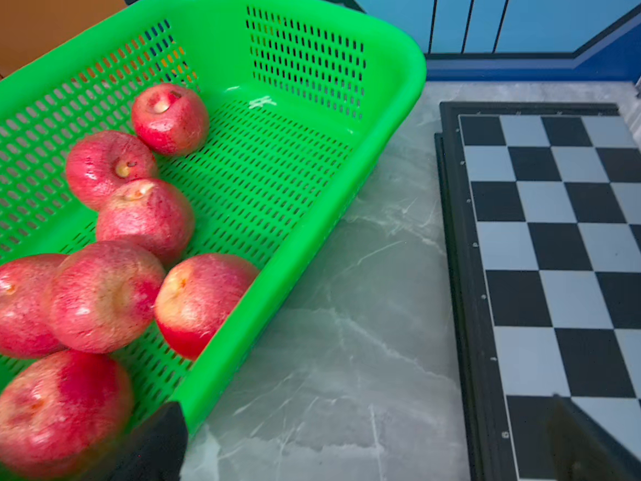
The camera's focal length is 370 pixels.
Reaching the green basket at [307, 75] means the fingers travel 6.1 cm left, 3.7 cm up and 31.3 cm forward.
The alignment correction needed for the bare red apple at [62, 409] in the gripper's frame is 15.6 cm left and 8.0 cm down.
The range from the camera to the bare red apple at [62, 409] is 18.7 cm.
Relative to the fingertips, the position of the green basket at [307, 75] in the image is higher.
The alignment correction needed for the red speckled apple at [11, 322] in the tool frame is 20.8 cm left and 6.2 cm down.
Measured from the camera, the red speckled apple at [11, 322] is 21.4 cm away.
